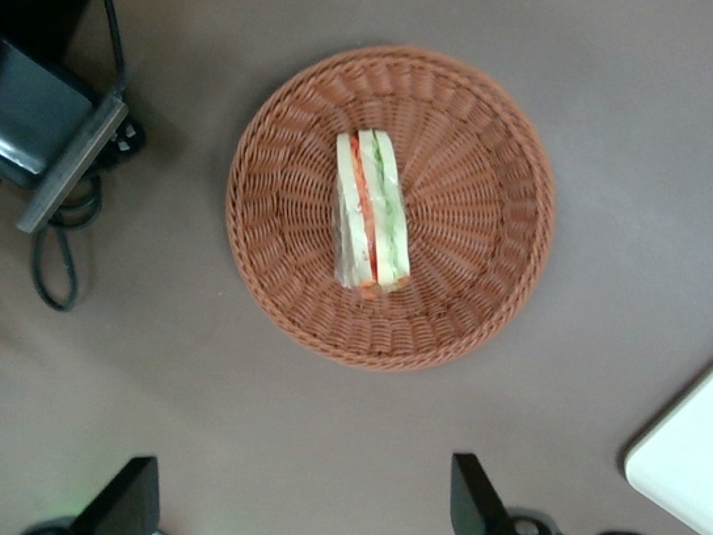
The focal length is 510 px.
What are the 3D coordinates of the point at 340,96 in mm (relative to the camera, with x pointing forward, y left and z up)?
(460, 14, 155)

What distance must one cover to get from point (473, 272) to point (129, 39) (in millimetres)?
398

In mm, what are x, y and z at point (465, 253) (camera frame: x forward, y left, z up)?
(496, -108, 14)

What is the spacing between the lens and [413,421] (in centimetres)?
56.9

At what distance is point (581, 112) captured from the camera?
464mm

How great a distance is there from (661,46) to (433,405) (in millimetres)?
417

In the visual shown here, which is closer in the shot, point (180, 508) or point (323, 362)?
point (323, 362)

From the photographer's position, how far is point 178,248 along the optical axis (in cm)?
53.8

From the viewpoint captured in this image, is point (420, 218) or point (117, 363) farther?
point (117, 363)

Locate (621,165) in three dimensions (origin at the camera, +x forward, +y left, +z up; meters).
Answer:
(0.473, -0.254, 0.097)

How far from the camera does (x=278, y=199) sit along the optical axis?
50.3 cm

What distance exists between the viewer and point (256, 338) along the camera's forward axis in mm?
559

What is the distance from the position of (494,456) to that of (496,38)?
0.440 meters

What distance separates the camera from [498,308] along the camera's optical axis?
0.471 meters

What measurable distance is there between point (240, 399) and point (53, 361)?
0.218 m

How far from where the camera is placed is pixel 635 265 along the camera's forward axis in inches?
19.61

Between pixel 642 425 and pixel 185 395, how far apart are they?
51.0 cm

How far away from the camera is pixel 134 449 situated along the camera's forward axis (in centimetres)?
61.3

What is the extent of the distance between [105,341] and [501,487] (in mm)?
478

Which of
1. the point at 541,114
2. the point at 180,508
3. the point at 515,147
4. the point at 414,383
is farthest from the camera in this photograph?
the point at 180,508

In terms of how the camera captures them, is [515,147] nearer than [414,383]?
Yes

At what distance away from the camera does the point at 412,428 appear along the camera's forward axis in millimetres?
572

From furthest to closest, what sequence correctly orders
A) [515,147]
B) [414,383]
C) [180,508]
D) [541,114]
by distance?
[180,508], [414,383], [541,114], [515,147]
